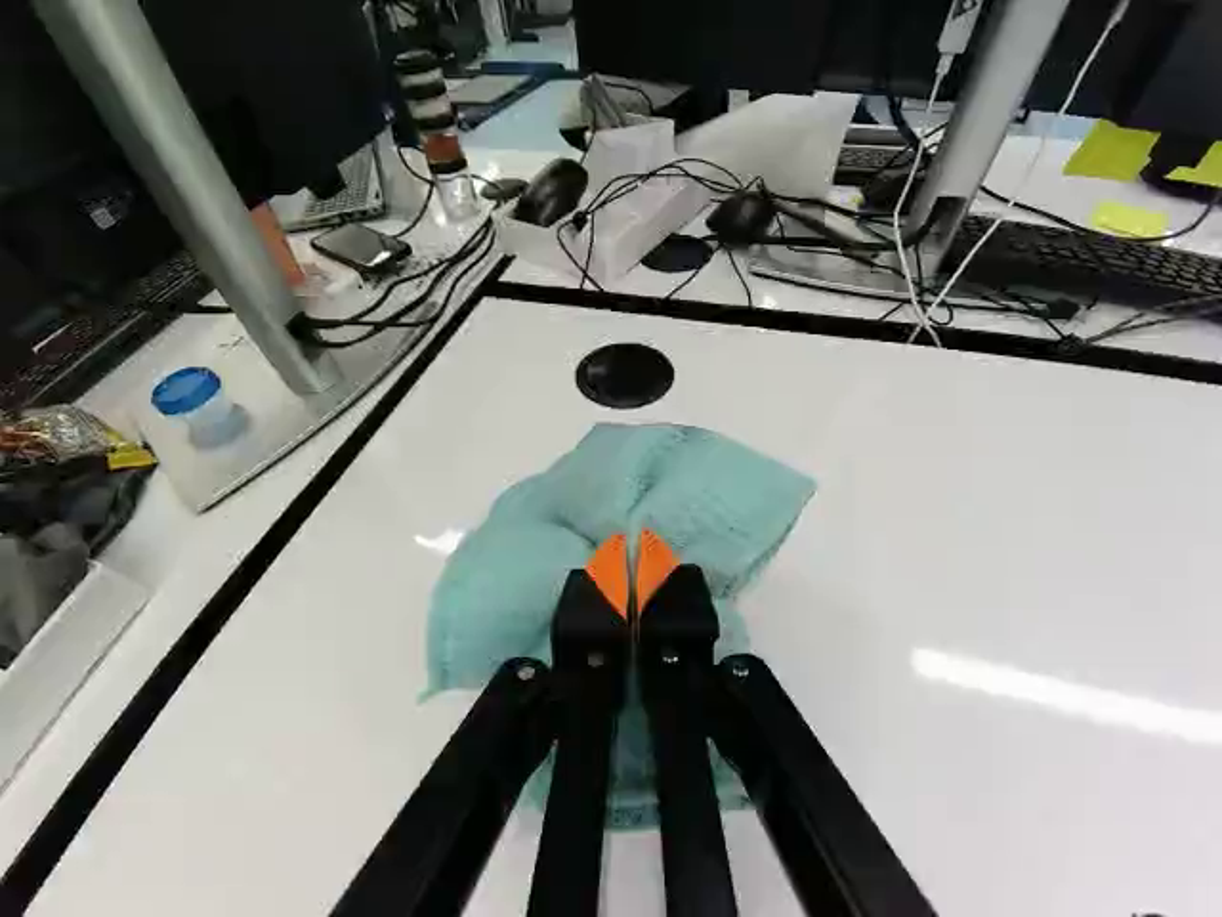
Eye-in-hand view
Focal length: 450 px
true width of the round black disc (centimeters):
8.8
the round black disc observed depth (centimeters):
40.4
